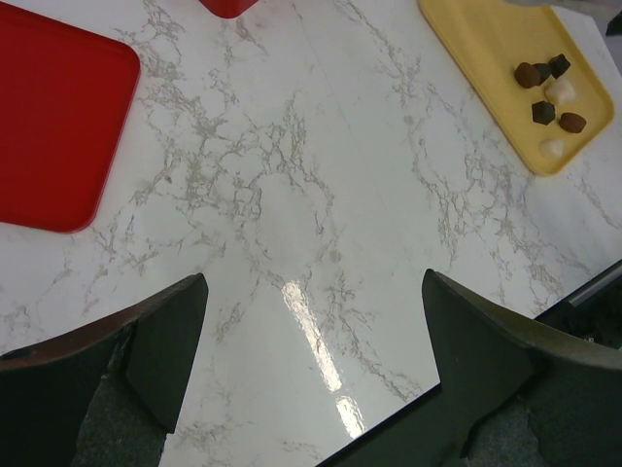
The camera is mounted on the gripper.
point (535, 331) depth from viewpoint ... 0.086m
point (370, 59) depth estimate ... 0.455m
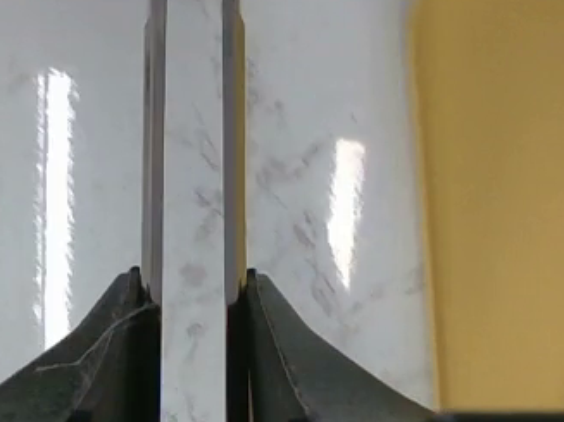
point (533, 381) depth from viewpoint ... 0.358m
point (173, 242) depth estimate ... 0.339m
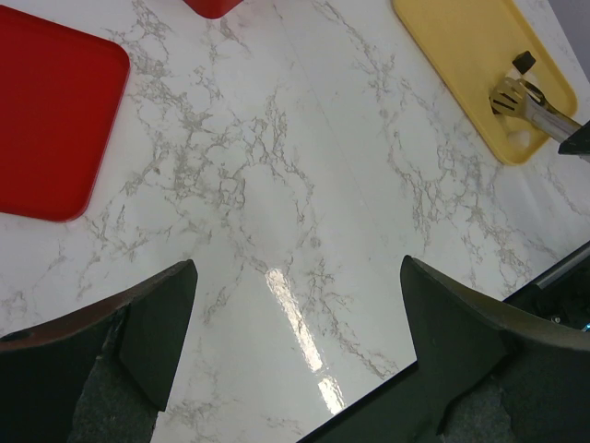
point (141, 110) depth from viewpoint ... 0.360m
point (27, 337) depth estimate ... 0.074m
